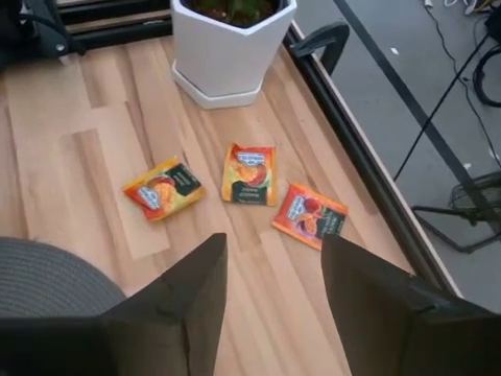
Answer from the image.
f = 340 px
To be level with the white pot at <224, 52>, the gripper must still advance 11 inches.
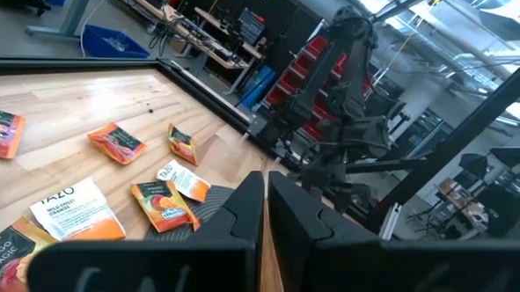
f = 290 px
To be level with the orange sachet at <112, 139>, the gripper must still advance 11 inches.
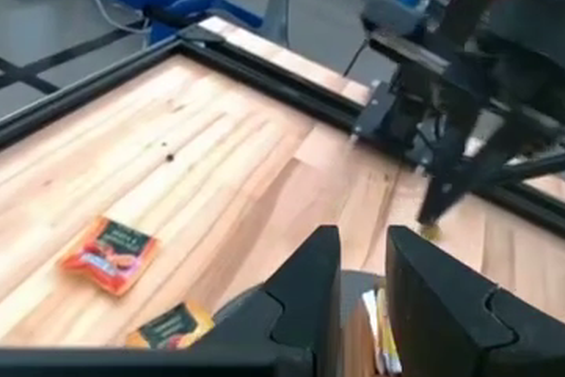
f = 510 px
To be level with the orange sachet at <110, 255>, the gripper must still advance 12 inches.
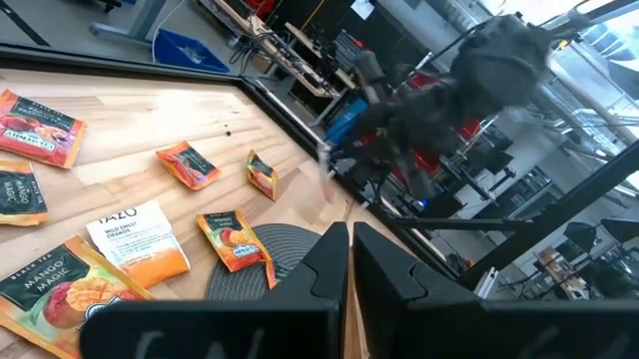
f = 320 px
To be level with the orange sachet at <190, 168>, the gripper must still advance 11 inches.
